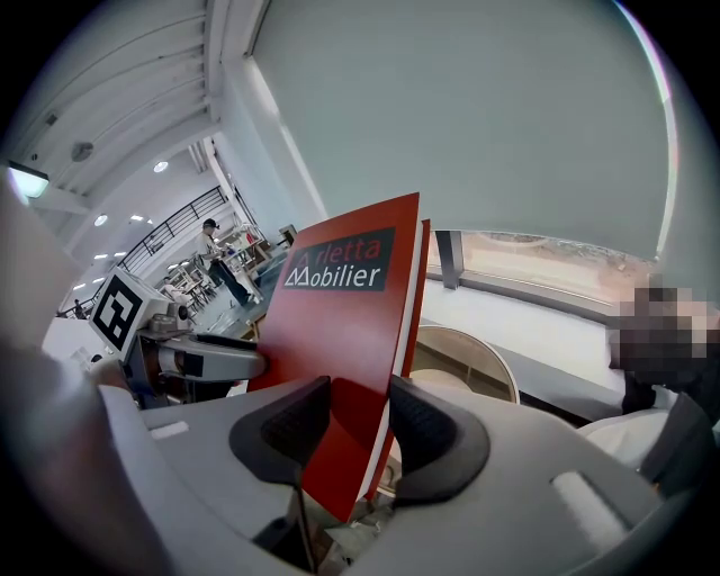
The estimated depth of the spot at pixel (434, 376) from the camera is 72.4 cm.
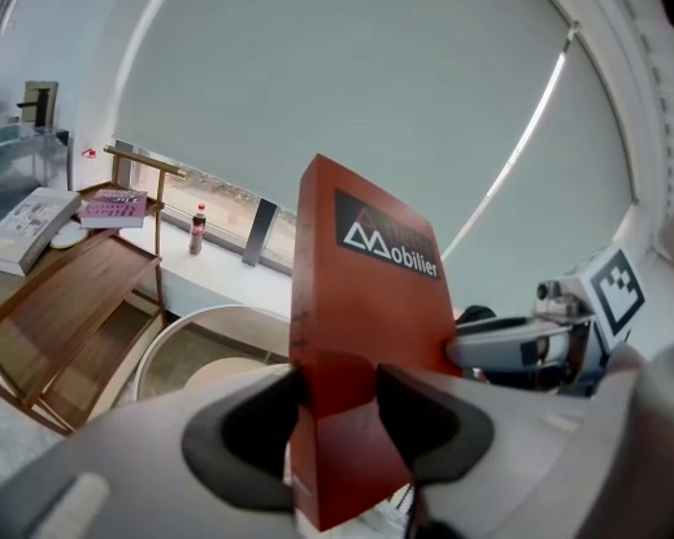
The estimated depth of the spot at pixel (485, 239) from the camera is 85.6 cm.
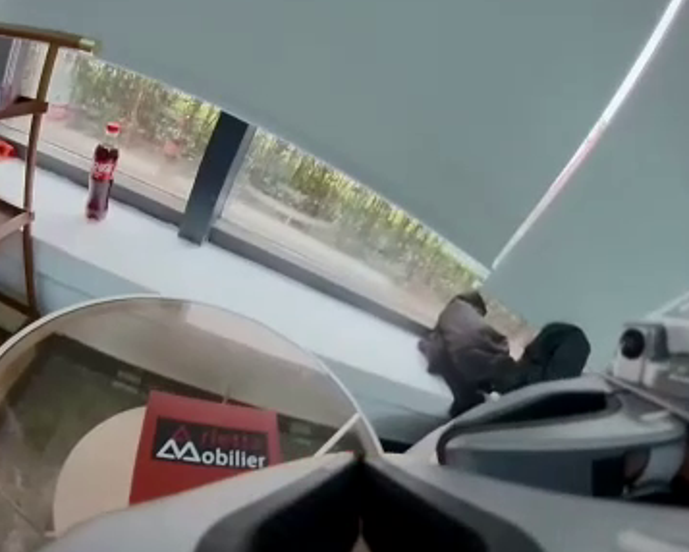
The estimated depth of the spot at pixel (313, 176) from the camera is 87.0 cm.
